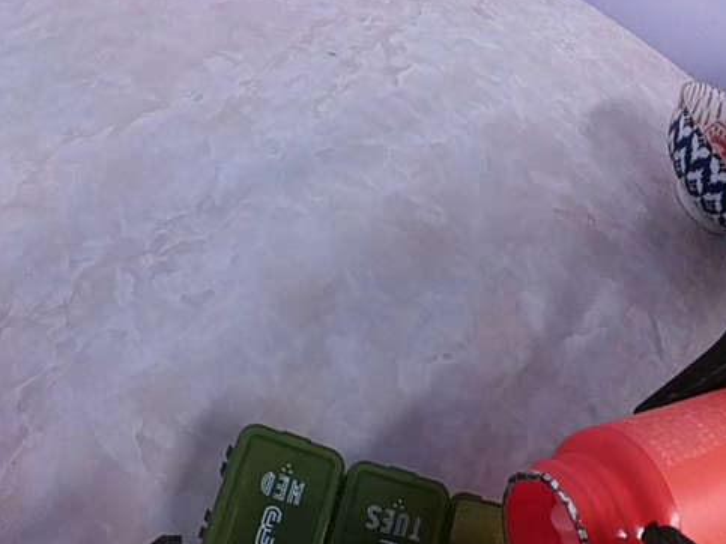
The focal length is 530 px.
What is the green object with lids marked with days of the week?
It is a weekly pill organizer.
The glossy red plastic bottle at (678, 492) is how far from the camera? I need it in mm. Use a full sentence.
The glossy red plastic bottle at (678, 492) appears at a camera distance of 89 millimeters.
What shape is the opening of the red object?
The opening is round.
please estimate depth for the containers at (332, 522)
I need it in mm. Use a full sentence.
Relative to the camera, the containers at (332, 522) sit at a depth of 122 millimeters.
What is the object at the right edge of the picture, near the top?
It is a patterned bowl.
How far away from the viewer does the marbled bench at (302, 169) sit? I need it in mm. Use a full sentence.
The image puts the marbled bench at (302, 169) at a depth of 227 millimeters.
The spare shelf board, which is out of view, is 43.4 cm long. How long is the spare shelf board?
43.4 cm
